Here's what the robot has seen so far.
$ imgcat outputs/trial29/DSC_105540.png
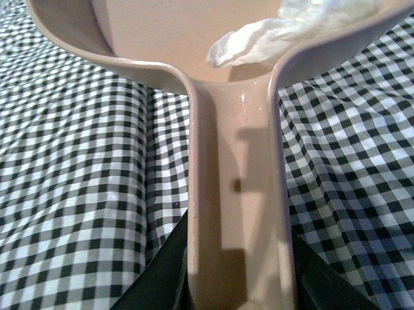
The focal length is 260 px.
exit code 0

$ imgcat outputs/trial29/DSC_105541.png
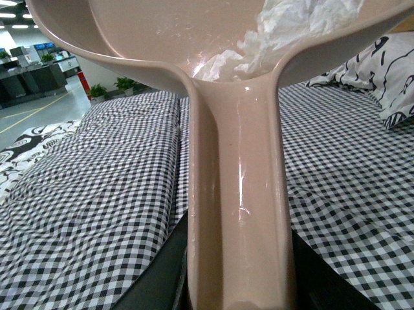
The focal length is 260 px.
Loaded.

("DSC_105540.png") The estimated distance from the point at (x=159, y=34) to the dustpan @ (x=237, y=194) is 14.0 cm.
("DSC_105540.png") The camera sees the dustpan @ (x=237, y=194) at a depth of 9.0 cm.
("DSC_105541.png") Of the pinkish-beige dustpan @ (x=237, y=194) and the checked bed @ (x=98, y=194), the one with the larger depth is the checked bed.
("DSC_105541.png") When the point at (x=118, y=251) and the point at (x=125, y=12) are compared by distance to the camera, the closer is the point at (x=125, y=12).
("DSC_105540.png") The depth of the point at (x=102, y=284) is 21.5 cm.
